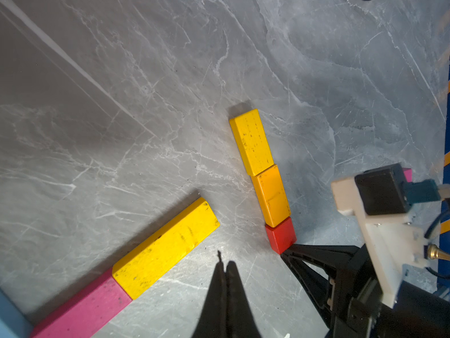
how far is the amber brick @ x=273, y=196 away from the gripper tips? 12.8 cm.
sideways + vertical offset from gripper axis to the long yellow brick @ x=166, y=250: 5.2 cm left, 5.0 cm down.
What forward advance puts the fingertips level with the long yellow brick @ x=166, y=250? 5.5 cm.
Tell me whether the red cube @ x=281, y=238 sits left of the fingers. Nope.
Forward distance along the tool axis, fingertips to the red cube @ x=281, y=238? 10.1 cm.
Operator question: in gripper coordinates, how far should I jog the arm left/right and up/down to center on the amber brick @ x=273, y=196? 5.1 cm right, 3.8 cm down.
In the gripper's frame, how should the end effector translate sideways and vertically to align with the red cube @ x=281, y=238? 6.3 cm right, 8.5 cm down.
